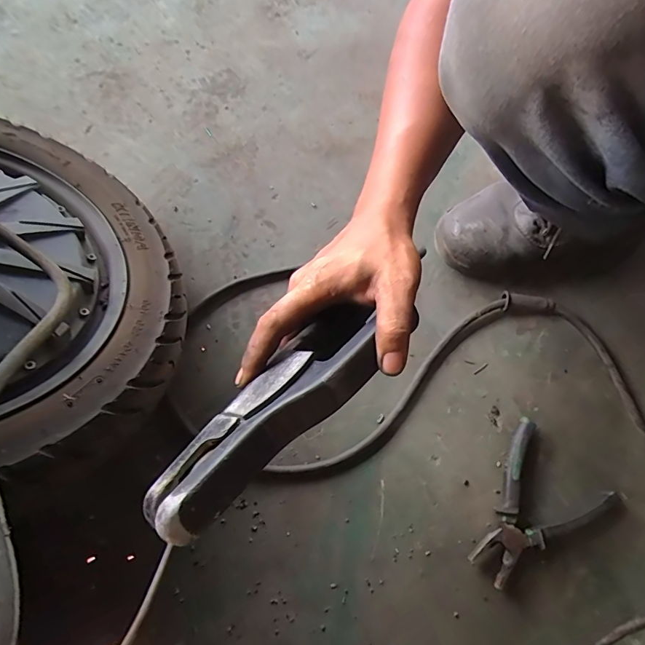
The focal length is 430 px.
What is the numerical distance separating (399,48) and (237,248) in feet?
0.997

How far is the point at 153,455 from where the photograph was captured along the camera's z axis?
0.491m

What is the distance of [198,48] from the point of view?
65.5cm

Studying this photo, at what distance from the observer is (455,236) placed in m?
0.511

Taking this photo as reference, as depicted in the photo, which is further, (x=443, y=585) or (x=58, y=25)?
(x=58, y=25)

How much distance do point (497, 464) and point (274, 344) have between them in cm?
34.3

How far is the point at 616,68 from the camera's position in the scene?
18.2 cm

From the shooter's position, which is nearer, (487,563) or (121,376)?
(121,376)

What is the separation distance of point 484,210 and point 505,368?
0.195 meters

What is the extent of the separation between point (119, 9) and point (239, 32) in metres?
0.204

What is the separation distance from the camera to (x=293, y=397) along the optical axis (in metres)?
0.256

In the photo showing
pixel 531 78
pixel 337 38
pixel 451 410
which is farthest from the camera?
pixel 337 38

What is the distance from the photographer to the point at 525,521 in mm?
470

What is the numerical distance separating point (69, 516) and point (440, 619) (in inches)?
16.06

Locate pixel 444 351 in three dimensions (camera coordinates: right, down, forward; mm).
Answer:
(149, 36, 524)

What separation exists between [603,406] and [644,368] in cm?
7.7

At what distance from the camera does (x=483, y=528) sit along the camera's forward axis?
0.472m

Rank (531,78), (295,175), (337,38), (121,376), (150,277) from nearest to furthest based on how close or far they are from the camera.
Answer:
1. (531,78)
2. (121,376)
3. (150,277)
4. (295,175)
5. (337,38)

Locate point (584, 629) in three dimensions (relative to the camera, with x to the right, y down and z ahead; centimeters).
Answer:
(26.8, 31.4, 43.9)

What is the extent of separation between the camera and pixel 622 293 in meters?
0.537

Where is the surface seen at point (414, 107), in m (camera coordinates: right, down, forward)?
(0.070, -0.163, 0.326)

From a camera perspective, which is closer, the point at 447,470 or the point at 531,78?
the point at 531,78

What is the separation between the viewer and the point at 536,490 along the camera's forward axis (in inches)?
19.09
